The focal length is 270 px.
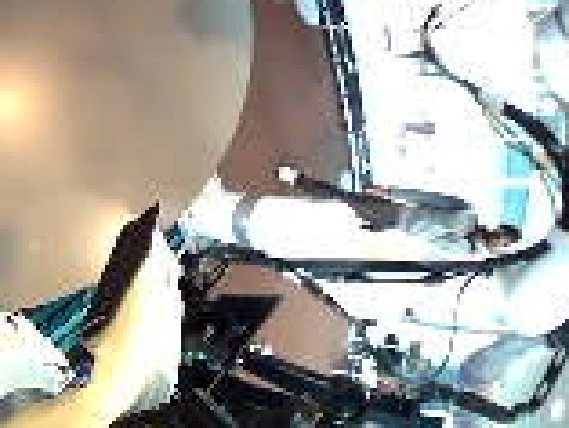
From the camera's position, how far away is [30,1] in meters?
0.163

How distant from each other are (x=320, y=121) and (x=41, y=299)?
2.774 metres

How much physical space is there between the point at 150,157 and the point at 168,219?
10.3cm

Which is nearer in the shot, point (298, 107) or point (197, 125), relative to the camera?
point (197, 125)

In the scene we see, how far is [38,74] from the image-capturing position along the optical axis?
202mm

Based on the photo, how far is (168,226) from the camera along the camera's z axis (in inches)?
16.18

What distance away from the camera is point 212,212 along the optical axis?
1.653 feet

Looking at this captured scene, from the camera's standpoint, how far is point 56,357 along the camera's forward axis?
1.047ft

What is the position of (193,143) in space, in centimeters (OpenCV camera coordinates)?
(-15.0, -11.5, 42.9)

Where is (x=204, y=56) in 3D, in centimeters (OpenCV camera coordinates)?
(-13.5, -27.4, 41.3)

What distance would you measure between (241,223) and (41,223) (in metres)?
0.303

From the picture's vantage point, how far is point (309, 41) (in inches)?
93.40

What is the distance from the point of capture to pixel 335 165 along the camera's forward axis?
3.172 m

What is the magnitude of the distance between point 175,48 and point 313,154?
235.4cm

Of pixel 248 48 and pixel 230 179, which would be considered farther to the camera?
pixel 230 179

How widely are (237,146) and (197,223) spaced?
4.112 ft

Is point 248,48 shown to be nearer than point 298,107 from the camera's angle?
Yes

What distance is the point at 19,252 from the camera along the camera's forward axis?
22.6cm

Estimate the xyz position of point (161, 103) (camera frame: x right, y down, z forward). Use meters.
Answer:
(-0.183, -0.162, 0.359)

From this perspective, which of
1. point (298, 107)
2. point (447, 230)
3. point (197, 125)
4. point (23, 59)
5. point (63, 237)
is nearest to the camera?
point (23, 59)

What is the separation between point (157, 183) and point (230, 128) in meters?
0.190

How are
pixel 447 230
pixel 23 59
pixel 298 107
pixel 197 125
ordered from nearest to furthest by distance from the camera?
1. pixel 23 59
2. pixel 197 125
3. pixel 447 230
4. pixel 298 107

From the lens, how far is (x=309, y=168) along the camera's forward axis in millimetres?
2617
